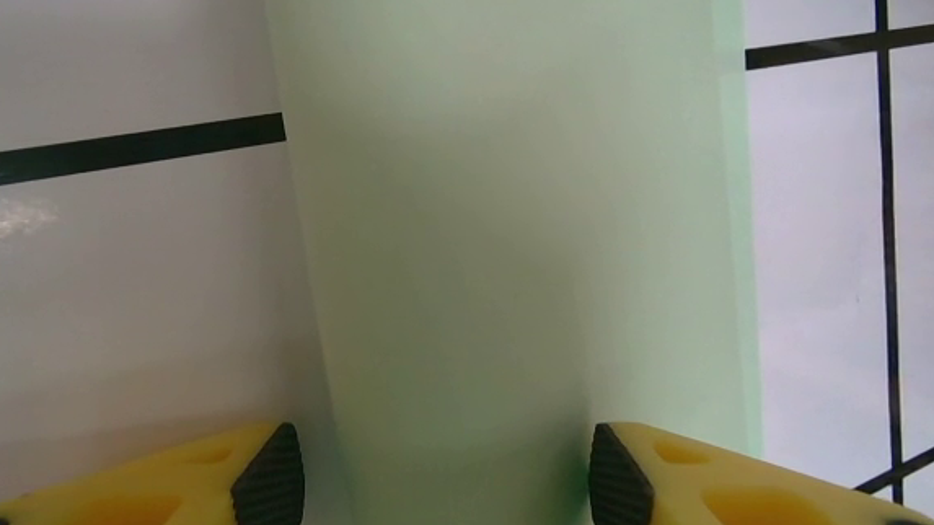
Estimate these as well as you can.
Question: up/down in my cam frame to face the sheet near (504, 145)
Answer: up

Question: How far apart sideways are the gripper tips and the sheet, and in what direction (inches)? Number only. Positive means right.
Answer: +0.4

